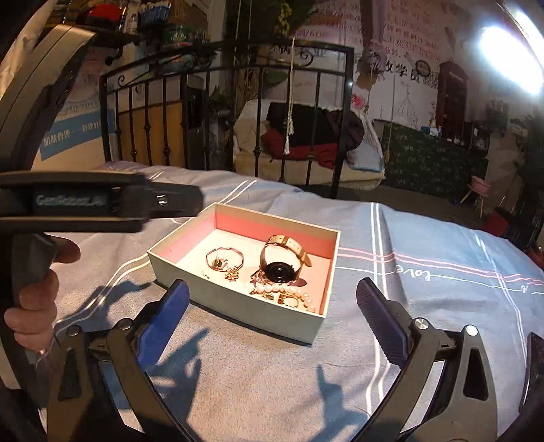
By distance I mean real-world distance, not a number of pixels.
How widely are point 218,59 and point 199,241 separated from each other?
2.318 m

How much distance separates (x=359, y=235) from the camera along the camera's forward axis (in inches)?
13.66

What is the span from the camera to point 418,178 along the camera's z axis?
1982mm

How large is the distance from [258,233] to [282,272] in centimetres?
8.4

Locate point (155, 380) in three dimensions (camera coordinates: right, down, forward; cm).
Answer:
(-9.9, 13.8, 11.8)

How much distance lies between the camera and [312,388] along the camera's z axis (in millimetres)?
129

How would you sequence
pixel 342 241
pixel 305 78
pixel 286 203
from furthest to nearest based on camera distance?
pixel 305 78 → pixel 286 203 → pixel 342 241

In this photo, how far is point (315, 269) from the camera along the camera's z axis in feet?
0.910

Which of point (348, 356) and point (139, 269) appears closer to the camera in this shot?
point (348, 356)

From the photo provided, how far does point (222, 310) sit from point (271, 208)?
0.246m

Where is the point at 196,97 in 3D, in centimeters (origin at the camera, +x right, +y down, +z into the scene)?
(-53.0, -86.3, 122.3)

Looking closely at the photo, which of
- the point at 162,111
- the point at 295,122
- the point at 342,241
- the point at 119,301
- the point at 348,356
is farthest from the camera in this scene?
the point at 295,122

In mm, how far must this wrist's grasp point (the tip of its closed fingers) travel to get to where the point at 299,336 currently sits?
89

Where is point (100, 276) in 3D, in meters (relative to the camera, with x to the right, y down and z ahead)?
(-0.229, 0.076, 0.203)

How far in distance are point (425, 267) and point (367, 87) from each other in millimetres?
2555

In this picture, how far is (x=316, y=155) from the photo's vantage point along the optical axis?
4.360 feet

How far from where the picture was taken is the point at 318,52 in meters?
1.862

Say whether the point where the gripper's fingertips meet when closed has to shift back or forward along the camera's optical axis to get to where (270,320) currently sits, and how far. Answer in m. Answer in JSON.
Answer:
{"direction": "forward", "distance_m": 0.046}

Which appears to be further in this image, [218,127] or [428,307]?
[218,127]

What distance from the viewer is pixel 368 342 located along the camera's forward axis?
16.9 cm

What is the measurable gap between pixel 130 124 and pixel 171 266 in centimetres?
103.6

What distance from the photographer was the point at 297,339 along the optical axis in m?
0.177

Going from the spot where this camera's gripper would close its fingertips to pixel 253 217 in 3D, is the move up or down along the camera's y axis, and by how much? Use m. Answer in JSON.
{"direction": "up", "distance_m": 0.040}

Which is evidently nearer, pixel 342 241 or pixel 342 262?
pixel 342 262

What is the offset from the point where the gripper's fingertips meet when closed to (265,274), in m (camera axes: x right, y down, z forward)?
(-0.009, 0.031, 0.123)

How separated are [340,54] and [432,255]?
2.615m

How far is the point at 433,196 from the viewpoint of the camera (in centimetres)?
202.9
